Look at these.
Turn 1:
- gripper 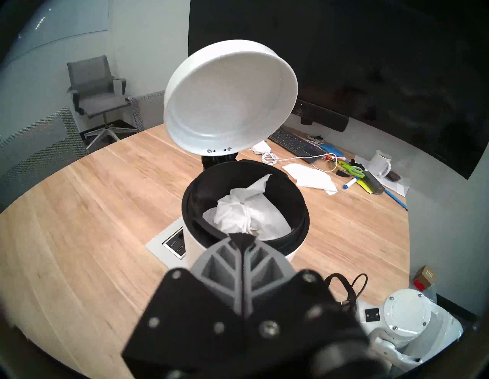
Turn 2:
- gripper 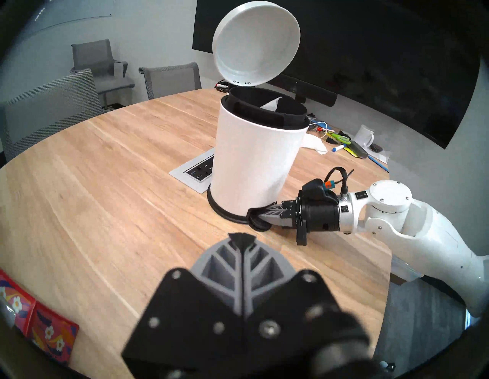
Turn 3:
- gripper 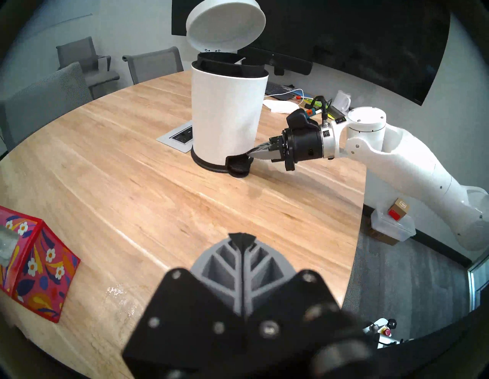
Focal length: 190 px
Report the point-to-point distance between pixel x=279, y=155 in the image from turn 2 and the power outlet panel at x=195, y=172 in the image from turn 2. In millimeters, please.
Best guess: 290 mm.

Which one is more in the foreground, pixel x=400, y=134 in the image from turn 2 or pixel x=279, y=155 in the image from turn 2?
Pixel x=279, y=155 in the image from turn 2 sits closer.

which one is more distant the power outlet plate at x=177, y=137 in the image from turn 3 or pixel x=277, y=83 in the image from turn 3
Pixel x=277, y=83 in the image from turn 3, it's more distant.

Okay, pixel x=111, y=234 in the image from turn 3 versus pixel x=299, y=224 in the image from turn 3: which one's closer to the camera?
Pixel x=111, y=234 in the image from turn 3 sits closer.

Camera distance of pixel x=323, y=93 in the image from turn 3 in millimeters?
About 1109 mm from the camera.

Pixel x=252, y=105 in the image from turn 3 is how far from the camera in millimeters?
It's about 387 mm away.

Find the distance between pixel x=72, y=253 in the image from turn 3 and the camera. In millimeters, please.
253 mm, roughly.

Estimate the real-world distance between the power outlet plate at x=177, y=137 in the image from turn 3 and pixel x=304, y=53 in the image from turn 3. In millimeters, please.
I'd say 857 mm.

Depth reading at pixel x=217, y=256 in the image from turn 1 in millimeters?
I'd estimate 96 mm.

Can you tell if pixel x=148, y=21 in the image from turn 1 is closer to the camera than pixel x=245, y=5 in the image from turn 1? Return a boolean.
false

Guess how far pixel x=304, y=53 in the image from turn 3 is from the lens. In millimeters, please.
Roughly 920 mm from the viewpoint.

